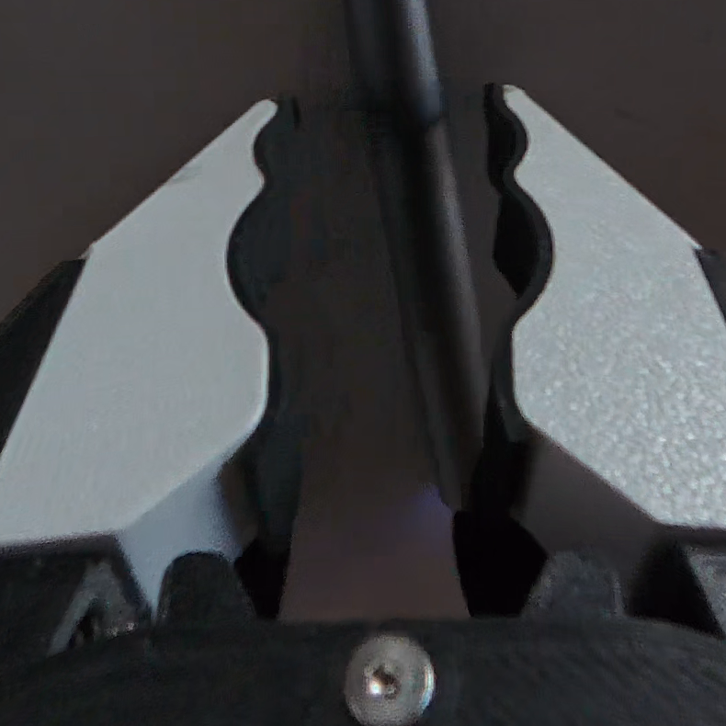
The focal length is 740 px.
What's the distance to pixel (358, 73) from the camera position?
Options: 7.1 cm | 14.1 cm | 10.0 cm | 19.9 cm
14.1 cm
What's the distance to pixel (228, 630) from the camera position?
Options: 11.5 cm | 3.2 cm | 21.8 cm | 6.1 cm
6.1 cm
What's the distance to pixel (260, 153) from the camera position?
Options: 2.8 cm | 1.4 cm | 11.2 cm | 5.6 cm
11.2 cm
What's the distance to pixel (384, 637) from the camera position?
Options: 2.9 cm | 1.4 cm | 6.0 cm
6.0 cm
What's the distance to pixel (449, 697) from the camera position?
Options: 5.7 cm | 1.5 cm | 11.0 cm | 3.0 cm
5.7 cm
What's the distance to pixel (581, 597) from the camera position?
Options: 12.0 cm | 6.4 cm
6.4 cm
